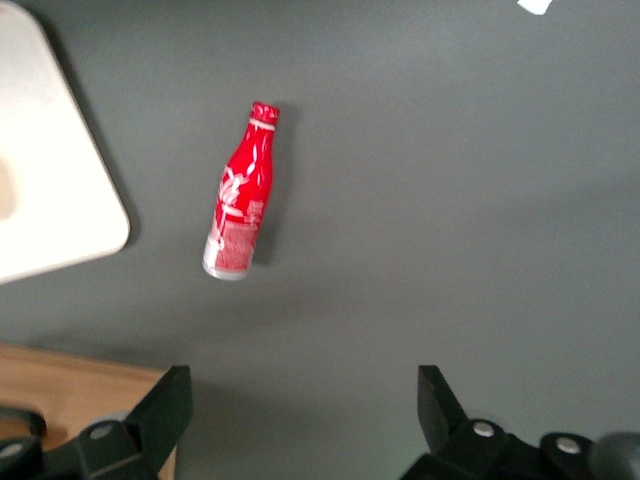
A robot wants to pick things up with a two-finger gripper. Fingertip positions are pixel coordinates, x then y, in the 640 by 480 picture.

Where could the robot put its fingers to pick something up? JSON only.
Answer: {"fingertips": [[214, 182], [278, 202]]}

